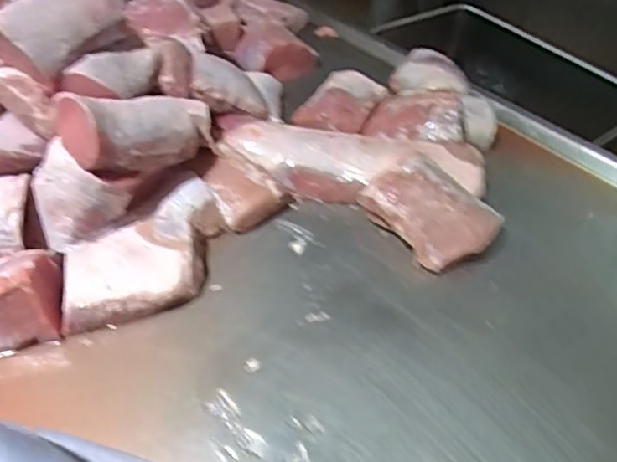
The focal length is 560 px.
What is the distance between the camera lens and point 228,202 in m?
0.851

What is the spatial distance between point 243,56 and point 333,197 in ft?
1.535

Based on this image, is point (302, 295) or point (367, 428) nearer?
point (367, 428)

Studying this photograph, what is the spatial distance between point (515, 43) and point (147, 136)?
1288mm

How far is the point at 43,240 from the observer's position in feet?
2.464

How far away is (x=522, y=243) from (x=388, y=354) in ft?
0.915

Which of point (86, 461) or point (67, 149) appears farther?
point (67, 149)

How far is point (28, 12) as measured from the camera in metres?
0.752

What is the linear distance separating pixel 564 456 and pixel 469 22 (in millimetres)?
1398

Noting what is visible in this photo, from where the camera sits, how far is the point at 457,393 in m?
0.707

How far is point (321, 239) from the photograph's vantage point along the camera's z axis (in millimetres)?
852

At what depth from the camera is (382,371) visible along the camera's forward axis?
2.303ft

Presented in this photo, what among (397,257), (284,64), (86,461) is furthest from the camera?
(284,64)

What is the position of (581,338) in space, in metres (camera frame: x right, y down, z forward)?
(0.356, 0.140, 0.727)

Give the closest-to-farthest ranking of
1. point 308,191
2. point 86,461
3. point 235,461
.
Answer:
point 86,461
point 235,461
point 308,191

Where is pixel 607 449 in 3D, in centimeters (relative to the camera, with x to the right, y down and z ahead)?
(35.5, 25.9, 66.3)

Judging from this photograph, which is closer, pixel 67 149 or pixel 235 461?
pixel 235 461

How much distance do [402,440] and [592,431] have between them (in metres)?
0.240

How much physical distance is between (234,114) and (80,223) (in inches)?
13.11

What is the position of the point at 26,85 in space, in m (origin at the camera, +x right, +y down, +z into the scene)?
(-0.392, -0.202, 0.775)

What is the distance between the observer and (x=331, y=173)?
895 mm

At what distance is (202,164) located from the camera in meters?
0.882

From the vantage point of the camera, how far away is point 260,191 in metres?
0.862
